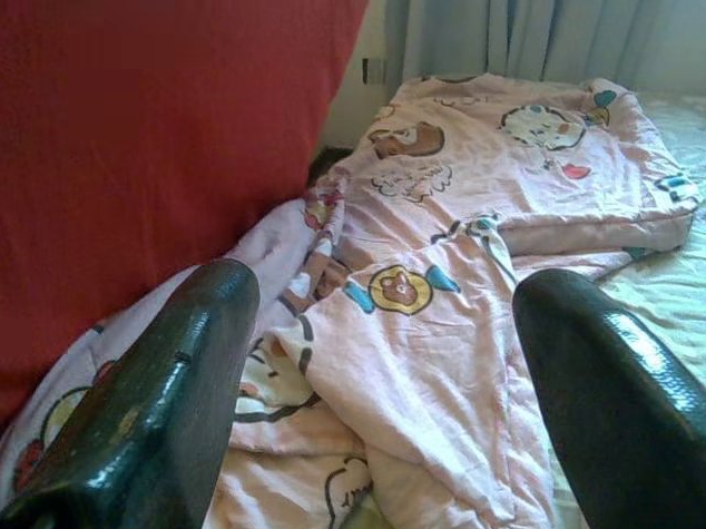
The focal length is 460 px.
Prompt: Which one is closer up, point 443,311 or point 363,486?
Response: Point 363,486.

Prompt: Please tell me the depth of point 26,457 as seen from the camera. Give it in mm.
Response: Roughly 390 mm.

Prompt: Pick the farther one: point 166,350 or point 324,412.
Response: Point 324,412.

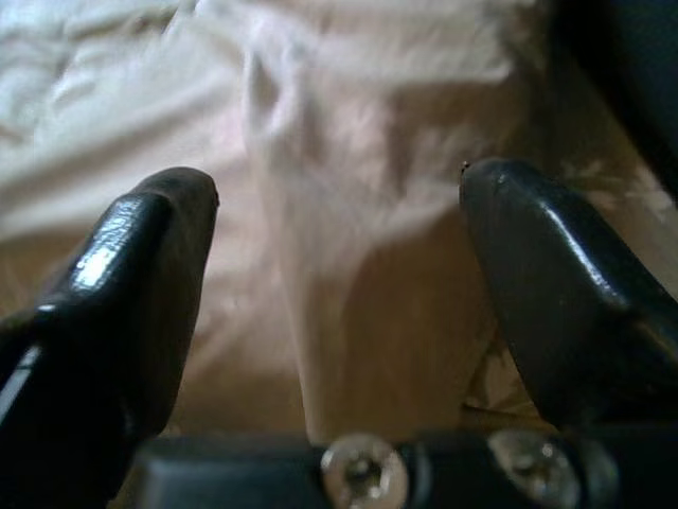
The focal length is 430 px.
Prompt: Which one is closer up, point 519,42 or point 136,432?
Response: Point 136,432.

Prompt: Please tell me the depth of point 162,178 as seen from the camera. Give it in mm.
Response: Roughly 83 mm.

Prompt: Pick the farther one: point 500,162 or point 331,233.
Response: Point 331,233.

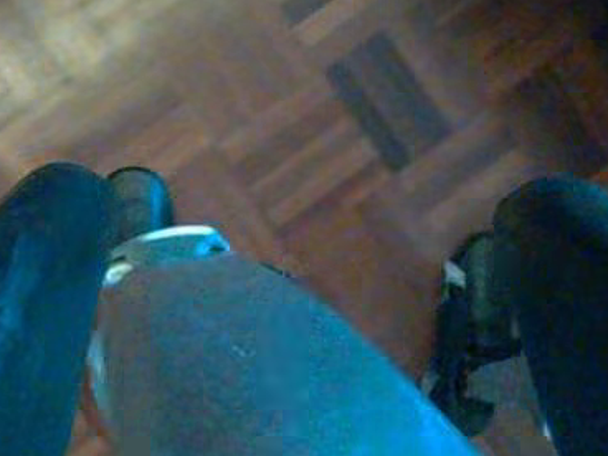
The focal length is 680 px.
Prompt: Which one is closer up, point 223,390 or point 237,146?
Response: Point 223,390.

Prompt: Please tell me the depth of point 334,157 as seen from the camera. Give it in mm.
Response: Roughly 653 mm.

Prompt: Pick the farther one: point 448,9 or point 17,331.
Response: Point 448,9.

